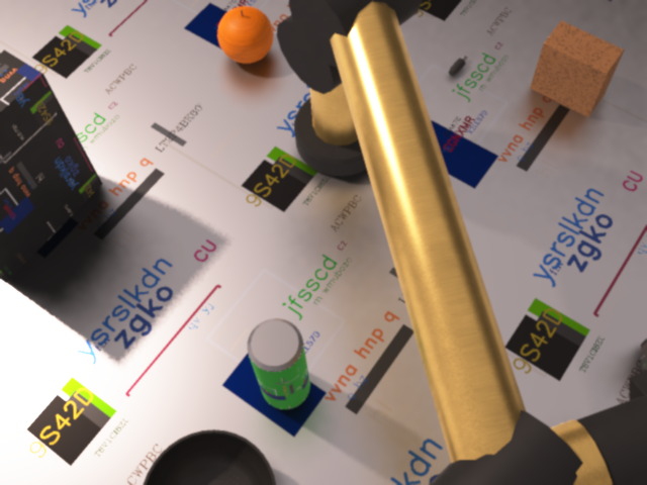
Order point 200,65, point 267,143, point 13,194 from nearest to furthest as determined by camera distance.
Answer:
point 13,194
point 267,143
point 200,65

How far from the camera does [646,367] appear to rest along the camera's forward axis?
834 millimetres

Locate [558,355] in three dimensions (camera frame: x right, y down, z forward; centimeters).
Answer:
(25.7, 12.3, 85.2)

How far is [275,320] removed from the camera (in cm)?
73.9

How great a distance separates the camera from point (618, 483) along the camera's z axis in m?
0.569

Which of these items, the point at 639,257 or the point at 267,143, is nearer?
the point at 639,257

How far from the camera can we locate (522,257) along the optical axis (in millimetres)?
910

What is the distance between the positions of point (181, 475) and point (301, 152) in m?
0.407

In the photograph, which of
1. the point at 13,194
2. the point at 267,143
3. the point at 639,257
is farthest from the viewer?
the point at 267,143

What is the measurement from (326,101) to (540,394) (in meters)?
0.398

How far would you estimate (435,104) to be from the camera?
101.7 centimetres

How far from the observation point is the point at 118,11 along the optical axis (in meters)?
1.115

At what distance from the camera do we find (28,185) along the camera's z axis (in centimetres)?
86.2

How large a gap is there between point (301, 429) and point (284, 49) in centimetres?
40.7

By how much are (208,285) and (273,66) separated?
33.3cm

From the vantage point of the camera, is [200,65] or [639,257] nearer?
[639,257]

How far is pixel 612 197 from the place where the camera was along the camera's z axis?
94.2 cm

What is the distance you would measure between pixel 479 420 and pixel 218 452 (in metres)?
0.323

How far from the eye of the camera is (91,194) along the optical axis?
969mm

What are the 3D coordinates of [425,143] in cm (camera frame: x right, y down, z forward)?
(8.7, -8.5, 67.0)

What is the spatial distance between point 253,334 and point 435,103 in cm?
44.6

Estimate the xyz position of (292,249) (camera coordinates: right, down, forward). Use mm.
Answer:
(-37, 8, 926)

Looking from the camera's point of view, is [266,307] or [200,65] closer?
[266,307]
